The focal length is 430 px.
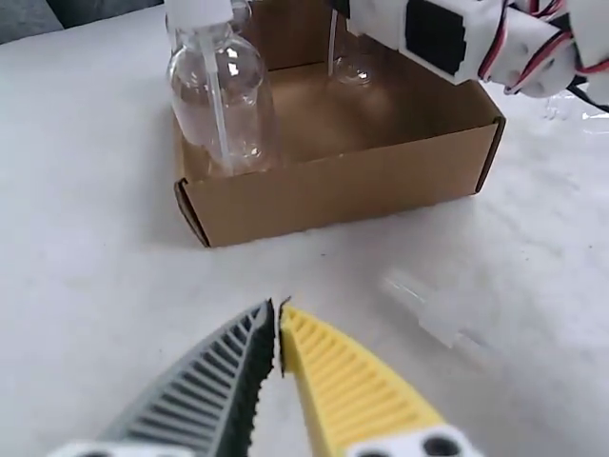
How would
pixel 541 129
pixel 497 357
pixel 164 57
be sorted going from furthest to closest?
pixel 164 57 → pixel 541 129 → pixel 497 357

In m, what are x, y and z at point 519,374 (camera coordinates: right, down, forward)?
(0.091, 0.063, 0.185)

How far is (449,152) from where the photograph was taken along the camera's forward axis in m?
0.22

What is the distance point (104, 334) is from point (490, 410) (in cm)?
18.7

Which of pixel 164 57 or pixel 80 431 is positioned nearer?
pixel 80 431

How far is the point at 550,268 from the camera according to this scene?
213mm

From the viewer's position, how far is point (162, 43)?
0.40 m

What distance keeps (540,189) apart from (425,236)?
73 mm

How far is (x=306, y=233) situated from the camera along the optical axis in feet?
0.81

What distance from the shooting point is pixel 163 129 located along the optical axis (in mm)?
319

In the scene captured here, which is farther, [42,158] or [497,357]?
[42,158]

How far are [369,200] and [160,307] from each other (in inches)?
5.02

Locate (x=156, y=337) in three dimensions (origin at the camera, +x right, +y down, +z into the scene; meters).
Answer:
(-0.077, 0.056, 0.221)

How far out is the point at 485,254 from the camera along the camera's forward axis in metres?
0.22

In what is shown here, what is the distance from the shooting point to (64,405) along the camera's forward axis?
205 mm

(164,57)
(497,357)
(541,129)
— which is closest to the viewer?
(497,357)

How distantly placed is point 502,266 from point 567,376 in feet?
0.18

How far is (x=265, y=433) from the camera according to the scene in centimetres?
18.3

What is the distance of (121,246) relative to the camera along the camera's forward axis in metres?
0.26

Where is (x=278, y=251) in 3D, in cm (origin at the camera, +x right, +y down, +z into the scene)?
(-1.6, 1.3, 24.2)

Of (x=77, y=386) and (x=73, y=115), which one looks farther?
(x=73, y=115)

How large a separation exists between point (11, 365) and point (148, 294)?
0.07m

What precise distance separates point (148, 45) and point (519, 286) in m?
0.37
